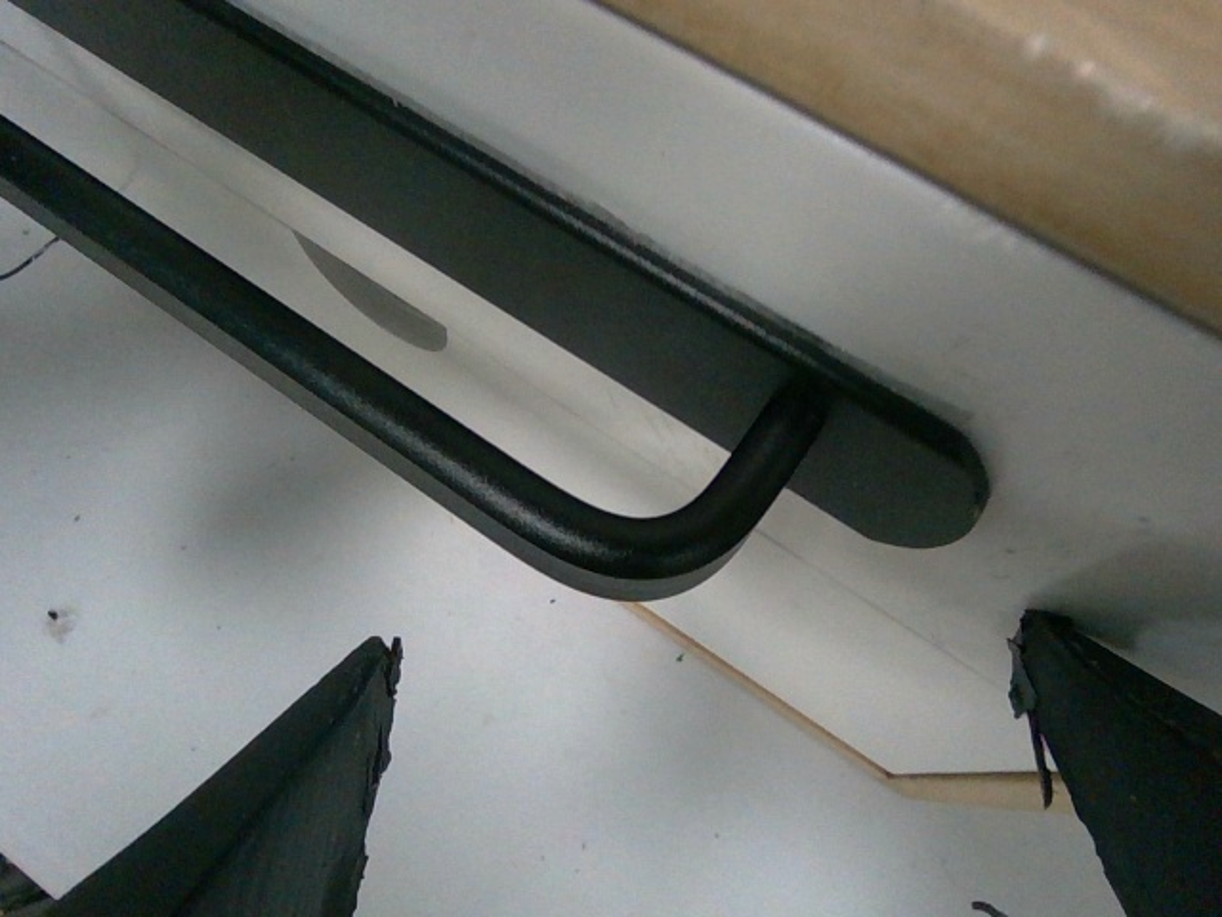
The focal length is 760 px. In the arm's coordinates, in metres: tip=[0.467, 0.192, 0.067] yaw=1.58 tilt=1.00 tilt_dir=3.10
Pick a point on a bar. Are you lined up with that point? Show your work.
Bar: at (745, 480)
Where the gripper would land if lowered straight down: (671, 638)
Gap right in the image ≈ 0.004 m
Gap up in the image ≈ 0.010 m
Image right, in the arm's axes = (cos(yaw), sin(yaw)) = (cos(1.58), sin(1.58)) = (-0.009, 1.000)
Image up, in the arm's axes = (-sin(yaw), cos(yaw)) = (-1.000, -0.009)
Move = gap right × image right + gap up × image up = 0.004 × (-0.009, 1.000) + 0.010 × (-1.000, -0.009) = (-0.010, 0.004) m
New position = tip + move = (0.467, 0.192) + (-0.010, 0.004) = (0.457, 0.196) m
Distance to move = √((-0.010)² + 0.004²) = 0.011 m
Lined up (within 0.02 m)? 0.011 < 0.02, so yes
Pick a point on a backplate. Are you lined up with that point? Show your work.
Backplate: at (917, 480)
Where the gripper would land if lowered straight down: (671, 638)
Gap right in the image ≈ 0.023 m
Gap up in the image ≈ 0.011 m
Image right, in the arm's axes = (cos(yaw), sin(yaw)) = (cos(1.58), sin(1.58)) = (-0.009, 1.000)
Image up, in the arm's axes = (-sin(yaw), cos(yaw)) = (-1.000, -0.009)
Move = gap right × image right + gap up × image up = 0.023 × (-0.009, 1.000) + 0.011 × (-1.000, -0.009) = (-0.011, 0.023) m
New position = tip + move = (0.467, 0.192) + (-0.011, 0.023) = (0.456, 0.215) m
Distance to move = √((-0.011)² + 0.023²) = 0.025 m
Lined up (within 0.02 m)? 0.025 ≥ 0.02, so no
